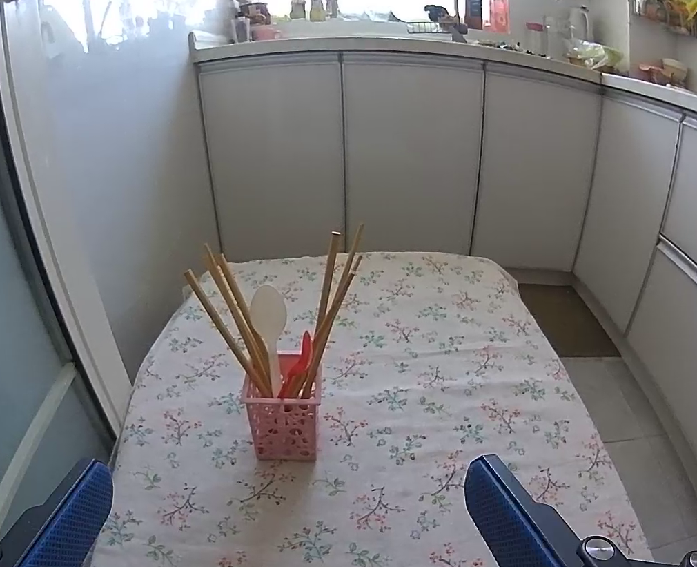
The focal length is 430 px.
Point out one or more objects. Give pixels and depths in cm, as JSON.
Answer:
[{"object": "white spoon", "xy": [268, 313], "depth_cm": 40.9}, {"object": "red utensil", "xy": [300, 360], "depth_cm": 43.1}, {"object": "flowered tablecloth", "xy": [357, 530], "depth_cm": 37.0}, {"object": "pink perforated utensil holder", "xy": [283, 417], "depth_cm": 40.7}]

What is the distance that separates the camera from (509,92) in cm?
110.0

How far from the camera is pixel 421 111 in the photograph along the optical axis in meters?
1.140

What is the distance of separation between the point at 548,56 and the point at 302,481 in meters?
1.770

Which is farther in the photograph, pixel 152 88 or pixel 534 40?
pixel 534 40

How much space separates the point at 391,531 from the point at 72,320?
39.2 centimetres

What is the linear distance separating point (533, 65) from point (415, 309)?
873 mm

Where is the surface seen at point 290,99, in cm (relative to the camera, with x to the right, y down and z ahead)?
(-14.9, -52.2, 111.8)

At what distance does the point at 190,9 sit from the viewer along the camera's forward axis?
0.984 meters

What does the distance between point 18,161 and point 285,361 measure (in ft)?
1.120

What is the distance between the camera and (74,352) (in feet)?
1.228

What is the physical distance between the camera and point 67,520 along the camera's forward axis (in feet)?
0.228

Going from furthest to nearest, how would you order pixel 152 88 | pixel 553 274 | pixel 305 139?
pixel 553 274, pixel 305 139, pixel 152 88

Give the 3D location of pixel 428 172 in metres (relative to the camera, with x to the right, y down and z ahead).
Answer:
(0.243, -0.332, 1.226)

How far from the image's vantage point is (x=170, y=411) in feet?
1.601

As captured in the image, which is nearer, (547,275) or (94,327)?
(94,327)

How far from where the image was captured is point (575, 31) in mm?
1294

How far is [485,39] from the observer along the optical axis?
1.503 m
